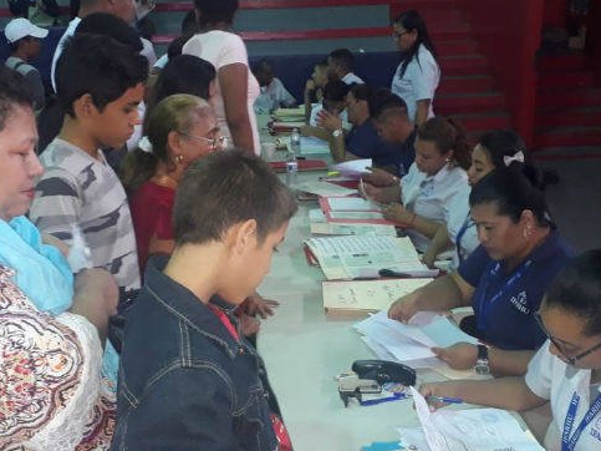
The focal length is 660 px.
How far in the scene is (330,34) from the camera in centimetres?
848

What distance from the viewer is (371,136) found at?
4496mm

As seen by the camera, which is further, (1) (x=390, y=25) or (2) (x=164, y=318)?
(1) (x=390, y=25)

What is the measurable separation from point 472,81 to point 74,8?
4696mm

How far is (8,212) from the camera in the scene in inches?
44.5

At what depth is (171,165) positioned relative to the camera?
6.92ft

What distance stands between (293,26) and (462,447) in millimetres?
7967

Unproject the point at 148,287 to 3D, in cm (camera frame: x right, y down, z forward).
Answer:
(-25, 10, 110)

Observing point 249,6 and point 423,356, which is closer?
point 423,356

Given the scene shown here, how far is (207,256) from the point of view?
43.6 inches

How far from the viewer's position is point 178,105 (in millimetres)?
2149

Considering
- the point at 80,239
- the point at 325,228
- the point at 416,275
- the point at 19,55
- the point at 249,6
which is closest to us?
the point at 80,239

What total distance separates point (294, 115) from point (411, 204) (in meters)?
2.64

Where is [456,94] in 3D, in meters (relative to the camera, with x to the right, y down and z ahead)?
(1.77, -1.50, 7.64)

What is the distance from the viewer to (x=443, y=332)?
2.02 m

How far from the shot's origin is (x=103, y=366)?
136 centimetres

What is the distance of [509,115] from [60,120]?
610 cm

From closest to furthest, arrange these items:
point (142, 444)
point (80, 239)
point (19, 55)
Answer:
point (142, 444) → point (80, 239) → point (19, 55)

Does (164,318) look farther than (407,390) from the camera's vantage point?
No

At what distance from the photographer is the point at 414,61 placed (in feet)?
16.6

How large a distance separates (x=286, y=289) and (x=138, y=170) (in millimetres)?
669

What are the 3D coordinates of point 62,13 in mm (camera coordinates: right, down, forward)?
(-3158, -2820, 8740)

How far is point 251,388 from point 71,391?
0.30 metres
